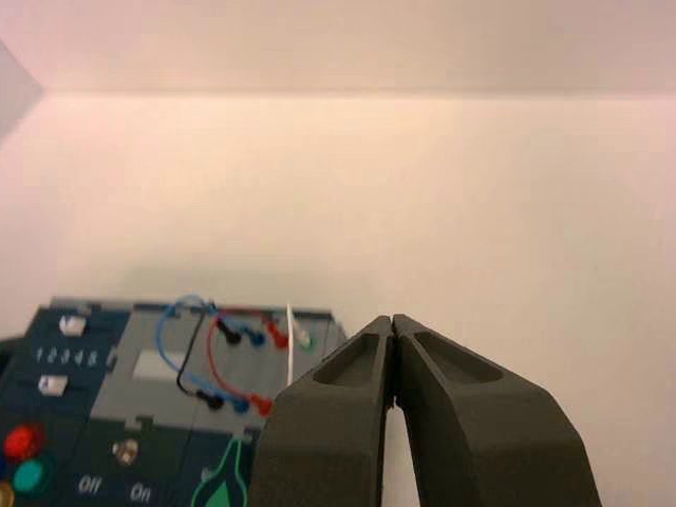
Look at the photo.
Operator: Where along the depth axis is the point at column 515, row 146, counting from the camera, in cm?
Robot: Roughly 55.7cm.
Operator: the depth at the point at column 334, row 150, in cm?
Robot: It's about 62.1cm away.
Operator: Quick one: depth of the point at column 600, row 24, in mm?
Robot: I'd estimate 505mm.
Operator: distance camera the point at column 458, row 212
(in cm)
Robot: Looks like 52.3cm.
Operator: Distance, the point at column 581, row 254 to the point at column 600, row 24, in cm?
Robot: approx 27.6cm
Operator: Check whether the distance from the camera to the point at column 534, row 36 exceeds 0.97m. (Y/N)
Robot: N.
